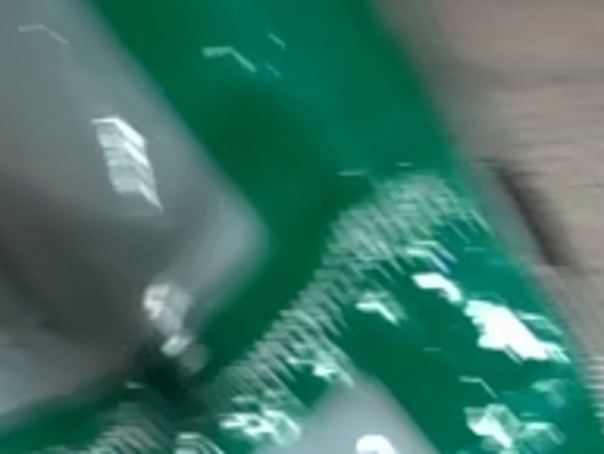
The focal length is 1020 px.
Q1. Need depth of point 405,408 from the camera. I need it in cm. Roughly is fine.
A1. Approximately 12 cm.

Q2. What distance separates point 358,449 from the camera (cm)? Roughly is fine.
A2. Approximately 12 cm.

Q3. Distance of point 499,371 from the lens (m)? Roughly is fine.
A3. Approximately 0.13 m.

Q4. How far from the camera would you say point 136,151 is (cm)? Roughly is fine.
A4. Approximately 9 cm.

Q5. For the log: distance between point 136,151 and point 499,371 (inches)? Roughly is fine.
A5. Approximately 2 in.

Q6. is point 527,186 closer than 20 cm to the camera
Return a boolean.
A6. True

